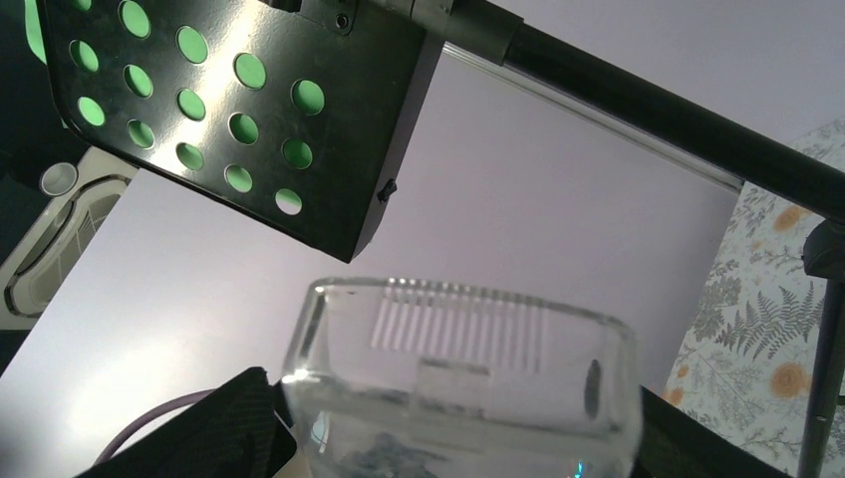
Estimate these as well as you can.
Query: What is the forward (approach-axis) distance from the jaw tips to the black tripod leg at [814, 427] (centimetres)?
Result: 14.2
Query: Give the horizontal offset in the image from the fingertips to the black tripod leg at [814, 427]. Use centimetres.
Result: right by 25.9
